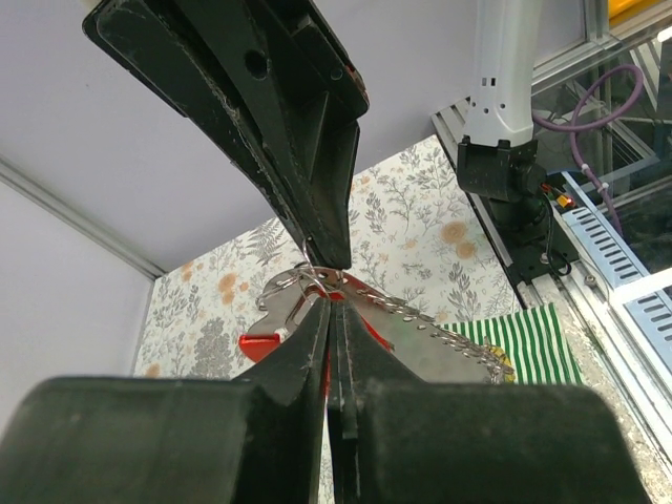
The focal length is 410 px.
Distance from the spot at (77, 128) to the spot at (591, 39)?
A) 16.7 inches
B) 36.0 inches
B
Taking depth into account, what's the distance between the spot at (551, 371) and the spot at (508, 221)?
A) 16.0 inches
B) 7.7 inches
B
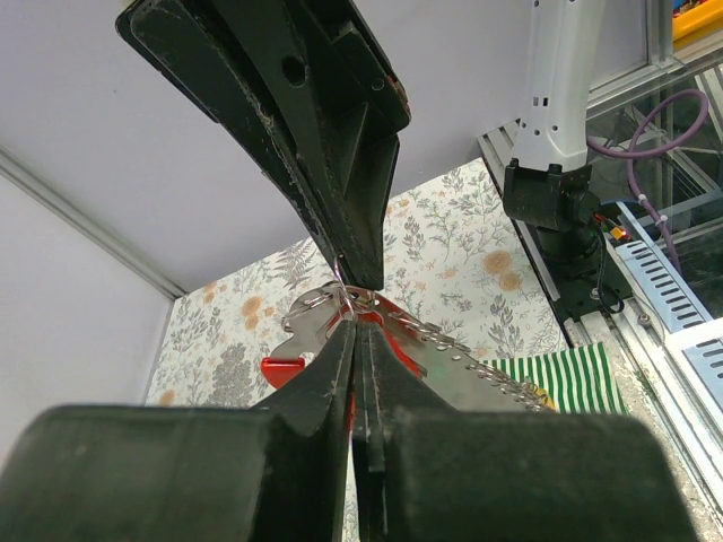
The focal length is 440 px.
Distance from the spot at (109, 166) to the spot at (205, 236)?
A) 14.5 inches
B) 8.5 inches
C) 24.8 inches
B
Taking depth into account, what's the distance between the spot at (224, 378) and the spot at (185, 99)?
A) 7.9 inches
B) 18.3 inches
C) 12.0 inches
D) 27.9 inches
B
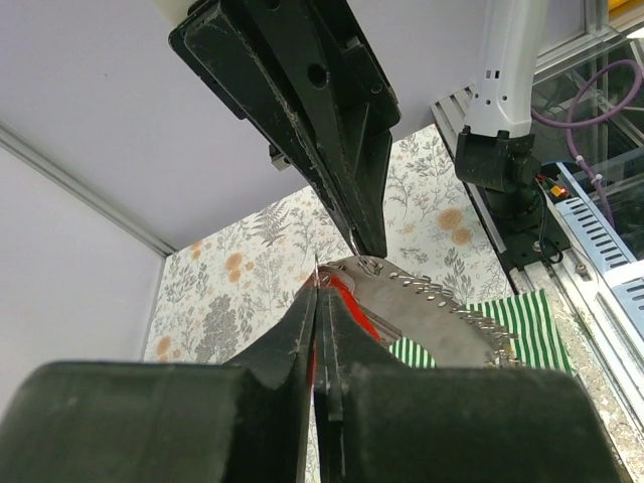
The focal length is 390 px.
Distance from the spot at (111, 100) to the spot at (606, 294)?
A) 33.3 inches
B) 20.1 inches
A
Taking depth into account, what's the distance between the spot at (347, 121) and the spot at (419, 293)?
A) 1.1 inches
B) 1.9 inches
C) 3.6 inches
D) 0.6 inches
C
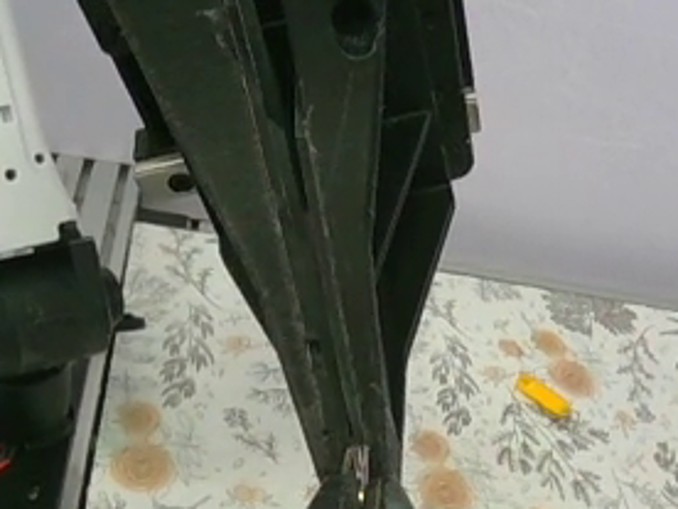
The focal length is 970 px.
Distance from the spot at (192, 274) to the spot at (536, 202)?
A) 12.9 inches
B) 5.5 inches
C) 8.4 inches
A
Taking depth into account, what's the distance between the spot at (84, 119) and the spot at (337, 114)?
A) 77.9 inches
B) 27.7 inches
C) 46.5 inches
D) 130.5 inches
B
